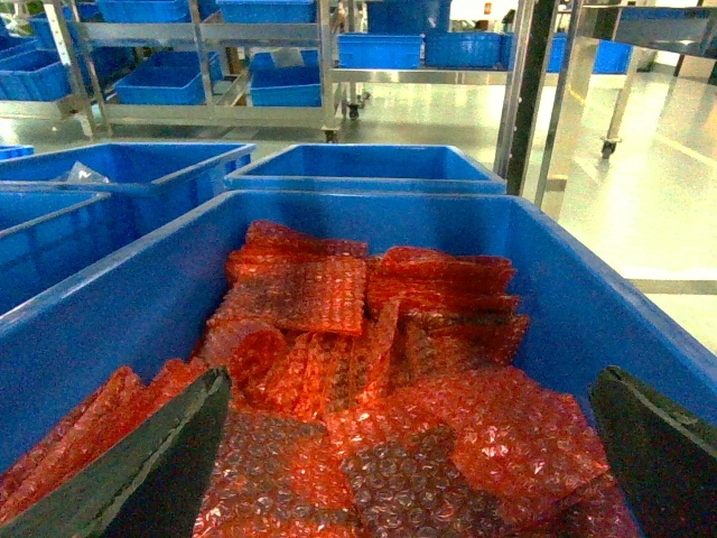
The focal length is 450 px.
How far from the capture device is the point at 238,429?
10.06 inches

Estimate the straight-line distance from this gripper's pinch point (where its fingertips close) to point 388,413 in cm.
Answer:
18.5

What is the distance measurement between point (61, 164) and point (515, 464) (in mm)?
958

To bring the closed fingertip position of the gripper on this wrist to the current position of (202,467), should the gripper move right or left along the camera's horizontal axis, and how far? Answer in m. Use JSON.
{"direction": "left", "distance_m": 0.041}

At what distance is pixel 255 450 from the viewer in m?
0.243

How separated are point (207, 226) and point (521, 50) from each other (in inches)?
22.55

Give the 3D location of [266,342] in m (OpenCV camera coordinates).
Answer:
(-0.076, 0.049, 0.338)

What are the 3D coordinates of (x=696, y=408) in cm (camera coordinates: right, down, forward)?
(14.1, 5.6, 19.0)

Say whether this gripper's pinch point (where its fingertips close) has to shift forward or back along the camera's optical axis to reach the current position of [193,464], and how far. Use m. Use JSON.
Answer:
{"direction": "back", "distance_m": 0.019}

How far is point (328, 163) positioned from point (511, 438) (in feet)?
2.655

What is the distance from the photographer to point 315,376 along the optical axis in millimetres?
326

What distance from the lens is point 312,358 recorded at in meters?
0.344

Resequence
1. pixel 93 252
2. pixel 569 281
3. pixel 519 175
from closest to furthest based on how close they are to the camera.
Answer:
pixel 569 281 → pixel 93 252 → pixel 519 175

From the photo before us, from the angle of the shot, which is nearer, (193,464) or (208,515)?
(193,464)

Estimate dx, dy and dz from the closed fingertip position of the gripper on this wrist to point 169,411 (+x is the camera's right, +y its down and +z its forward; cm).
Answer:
(-4.4, 0.1, -2.1)

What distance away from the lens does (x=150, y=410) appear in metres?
0.246

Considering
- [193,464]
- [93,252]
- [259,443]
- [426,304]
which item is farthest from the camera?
[93,252]

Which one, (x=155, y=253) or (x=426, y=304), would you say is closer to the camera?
(x=155, y=253)

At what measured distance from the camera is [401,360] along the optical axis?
377 millimetres

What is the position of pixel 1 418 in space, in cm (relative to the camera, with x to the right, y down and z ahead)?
(-17.6, 6.8, 21.6)

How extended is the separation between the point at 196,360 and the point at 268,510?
0.165 m

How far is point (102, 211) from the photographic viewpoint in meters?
0.522

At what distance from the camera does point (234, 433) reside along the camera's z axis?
0.253 metres

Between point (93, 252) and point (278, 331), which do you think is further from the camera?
point (93, 252)

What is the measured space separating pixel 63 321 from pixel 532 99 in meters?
0.729

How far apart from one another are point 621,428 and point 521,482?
0.152 meters

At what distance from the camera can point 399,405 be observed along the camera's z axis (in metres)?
0.280
